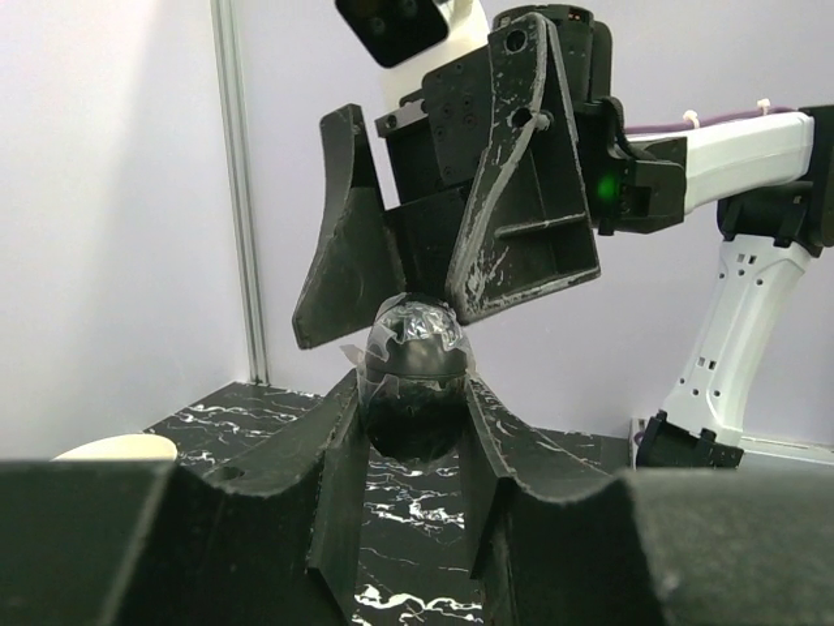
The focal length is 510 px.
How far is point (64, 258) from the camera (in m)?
0.684
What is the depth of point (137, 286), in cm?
79.7
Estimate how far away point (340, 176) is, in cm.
22.5
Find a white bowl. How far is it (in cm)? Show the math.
Pixel: (125, 446)
Opposite edges: (76, 448), (175, 447)
Size in the image = √((175 - 76)² + (448 - 447)²) = 99 px
True size ≈ 12.7 cm
Depth = focal length × true size / size in the image = 510 × 12.7 / 99 = 65.4 cm
